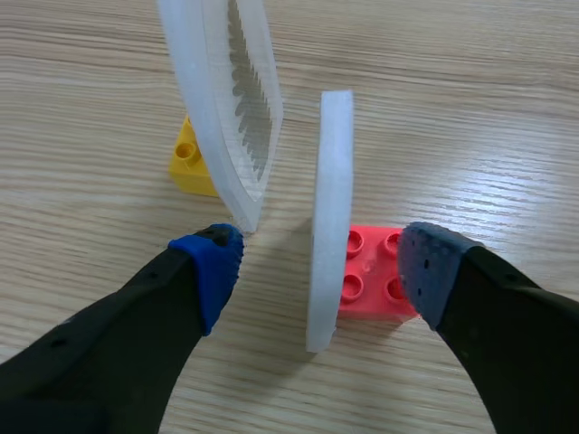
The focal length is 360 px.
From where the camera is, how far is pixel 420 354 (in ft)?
0.44

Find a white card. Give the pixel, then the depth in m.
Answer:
(331, 208), 0.078 m

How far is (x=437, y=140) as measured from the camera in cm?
17.0

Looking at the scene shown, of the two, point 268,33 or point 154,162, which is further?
point 154,162

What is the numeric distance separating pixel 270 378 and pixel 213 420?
25 mm

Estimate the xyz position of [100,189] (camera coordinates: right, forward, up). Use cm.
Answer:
(-9.0, 16.6, 1.7)

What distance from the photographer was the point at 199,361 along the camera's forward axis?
13.6cm

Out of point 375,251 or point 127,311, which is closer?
point 127,311

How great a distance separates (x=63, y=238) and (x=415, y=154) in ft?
0.54

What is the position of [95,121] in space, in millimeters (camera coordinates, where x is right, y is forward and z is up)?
(-102, 182, 53)

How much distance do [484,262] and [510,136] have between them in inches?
4.22

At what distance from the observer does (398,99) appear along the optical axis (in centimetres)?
18.0

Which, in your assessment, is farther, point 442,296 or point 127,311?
point 442,296

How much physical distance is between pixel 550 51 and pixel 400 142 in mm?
103

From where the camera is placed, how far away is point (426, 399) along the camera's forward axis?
0.13 m

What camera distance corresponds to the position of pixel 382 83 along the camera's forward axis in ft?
0.60

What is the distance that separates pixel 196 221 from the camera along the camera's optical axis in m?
0.16

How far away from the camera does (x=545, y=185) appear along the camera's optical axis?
0.16m
